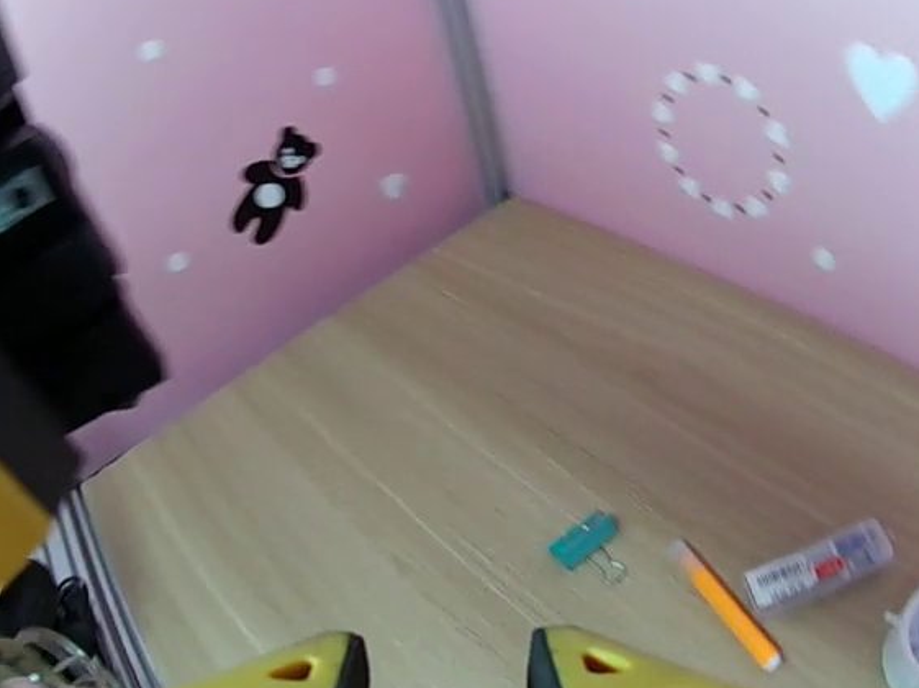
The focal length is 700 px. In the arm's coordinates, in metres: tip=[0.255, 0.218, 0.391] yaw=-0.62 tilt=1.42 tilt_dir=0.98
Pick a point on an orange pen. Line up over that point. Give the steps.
Orange pen: at (710, 585)
Spot straight below the gripper: below the picture
Offset right in the picture ≈ 0.121 m
Offset up in the picture ≈ 0.203 m
Picture right, in the arm's axes = (cos(yaw), sin(yaw)) = (cos(-0.62), sin(-0.62)) = (0.814, -0.581)
Picture up, in the arm's axes = (-sin(yaw), cos(yaw)) = (0.581, 0.814)
Move = offset right * picture right + offset up * picture up = 0.121 * (0.814, -0.581) + 0.203 * (0.581, 0.814) = (0.216, 0.095) m
New position = tip + move = (0.255, 0.218) + (0.216, 0.095) = (0.471, 0.313) m
Distance to move = sqrt(0.216^2 + 0.095^2) = 0.236 m
Already lined up (within 0.02 m)? 0.236 >= 0.02, so no
